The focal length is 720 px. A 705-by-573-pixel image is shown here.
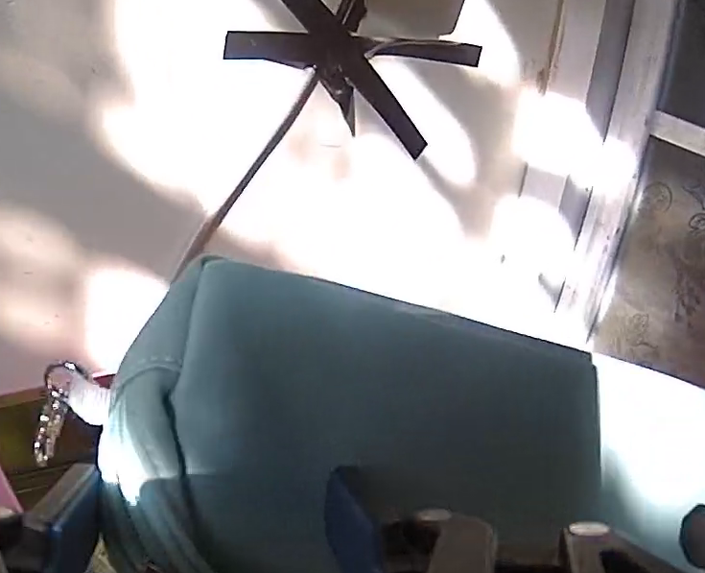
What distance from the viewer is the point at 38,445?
1.136 feet

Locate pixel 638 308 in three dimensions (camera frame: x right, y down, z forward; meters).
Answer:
(0.269, 0.018, 0.632)

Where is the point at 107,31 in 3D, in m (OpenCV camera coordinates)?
(-0.122, -0.134, 0.339)

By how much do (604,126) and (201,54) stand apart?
0.392 meters

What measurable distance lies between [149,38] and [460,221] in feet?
1.076

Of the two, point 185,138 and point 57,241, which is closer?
point 57,241

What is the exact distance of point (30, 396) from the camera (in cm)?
34.1

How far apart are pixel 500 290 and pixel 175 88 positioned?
0.398m

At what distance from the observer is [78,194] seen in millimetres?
366

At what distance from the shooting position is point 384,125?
501 millimetres

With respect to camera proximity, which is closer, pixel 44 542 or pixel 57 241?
pixel 44 542

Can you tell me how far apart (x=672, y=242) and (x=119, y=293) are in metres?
0.470

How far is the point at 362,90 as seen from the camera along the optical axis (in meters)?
0.470

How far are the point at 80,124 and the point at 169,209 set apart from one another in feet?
0.260

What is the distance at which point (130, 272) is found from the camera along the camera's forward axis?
40.8cm

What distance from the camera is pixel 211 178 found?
420mm

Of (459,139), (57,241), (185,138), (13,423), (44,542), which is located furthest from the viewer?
(459,139)

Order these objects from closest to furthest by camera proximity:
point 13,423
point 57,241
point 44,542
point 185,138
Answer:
point 44,542 → point 13,423 → point 57,241 → point 185,138

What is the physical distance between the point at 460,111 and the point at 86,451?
0.374m

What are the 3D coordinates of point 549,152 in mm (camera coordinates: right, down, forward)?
(180, -120, 623)

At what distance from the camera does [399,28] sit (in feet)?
1.557

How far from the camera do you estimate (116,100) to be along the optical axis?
1.177 ft
